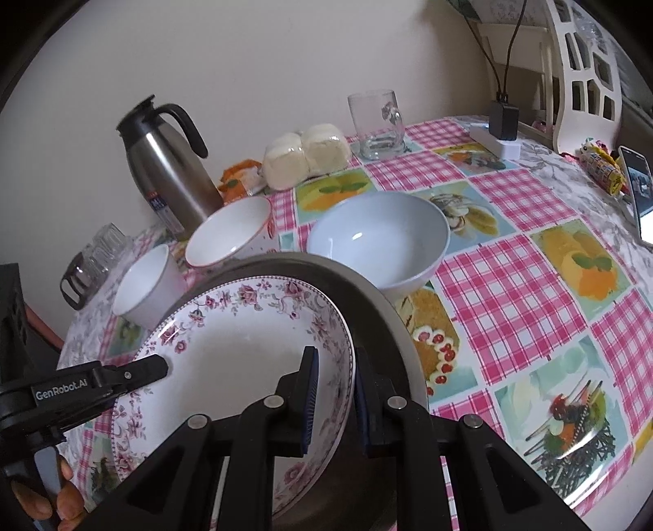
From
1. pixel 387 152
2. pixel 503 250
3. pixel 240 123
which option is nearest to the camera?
pixel 503 250

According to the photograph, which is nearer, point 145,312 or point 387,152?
point 145,312

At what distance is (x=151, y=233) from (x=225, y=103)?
36.9 centimetres

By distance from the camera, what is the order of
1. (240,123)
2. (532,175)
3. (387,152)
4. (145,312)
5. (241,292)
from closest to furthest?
(241,292)
(145,312)
(532,175)
(387,152)
(240,123)

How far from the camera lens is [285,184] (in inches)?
15.08

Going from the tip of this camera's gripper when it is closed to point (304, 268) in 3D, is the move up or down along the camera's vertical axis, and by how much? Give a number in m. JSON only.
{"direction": "up", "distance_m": 0.051}

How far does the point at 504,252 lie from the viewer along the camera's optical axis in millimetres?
206

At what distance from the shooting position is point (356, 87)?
43.1 cm

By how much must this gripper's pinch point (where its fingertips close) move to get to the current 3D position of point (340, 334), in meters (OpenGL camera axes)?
(0.004, 0.012, -0.005)

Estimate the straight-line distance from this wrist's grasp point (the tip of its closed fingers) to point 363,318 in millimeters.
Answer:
28

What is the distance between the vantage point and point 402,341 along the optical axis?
0.396ft

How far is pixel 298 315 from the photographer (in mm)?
169

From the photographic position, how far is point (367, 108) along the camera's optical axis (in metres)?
0.319

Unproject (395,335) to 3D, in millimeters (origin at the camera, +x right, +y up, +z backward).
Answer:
(33, -24, -124)

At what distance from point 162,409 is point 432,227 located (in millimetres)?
267

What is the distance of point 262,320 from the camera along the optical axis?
18.4 centimetres

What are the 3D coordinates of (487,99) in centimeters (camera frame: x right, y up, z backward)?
(43.5, 52.5, -44.6)

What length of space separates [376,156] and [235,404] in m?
0.414

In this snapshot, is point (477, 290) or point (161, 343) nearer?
point (161, 343)

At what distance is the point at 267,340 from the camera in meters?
0.179

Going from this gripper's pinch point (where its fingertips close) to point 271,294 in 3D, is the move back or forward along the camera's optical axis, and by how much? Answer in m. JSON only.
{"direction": "forward", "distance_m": 0.050}

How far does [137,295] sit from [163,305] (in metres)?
0.089

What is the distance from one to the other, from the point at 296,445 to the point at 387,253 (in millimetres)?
192

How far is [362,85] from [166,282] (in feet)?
1.819

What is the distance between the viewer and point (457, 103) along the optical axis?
0.463 metres

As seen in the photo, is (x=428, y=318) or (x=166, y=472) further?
(x=428, y=318)

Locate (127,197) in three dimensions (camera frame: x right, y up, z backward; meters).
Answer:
(-0.563, 0.250, -0.489)
